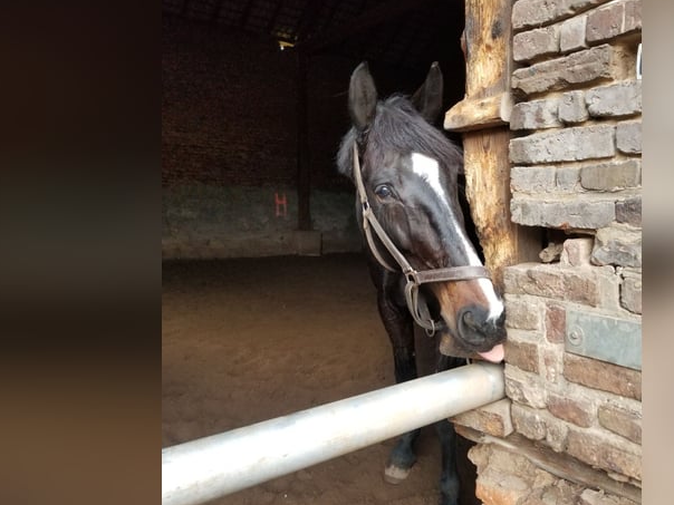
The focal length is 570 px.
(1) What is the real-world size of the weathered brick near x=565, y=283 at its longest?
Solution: That's around 21.5 cm.
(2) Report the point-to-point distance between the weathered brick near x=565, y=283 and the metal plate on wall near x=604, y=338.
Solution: Around 12.3 cm.
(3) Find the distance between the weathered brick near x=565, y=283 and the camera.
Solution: I'd estimate 108.1 cm.
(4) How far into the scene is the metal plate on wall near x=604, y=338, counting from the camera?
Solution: Its depth is about 100.8 cm.
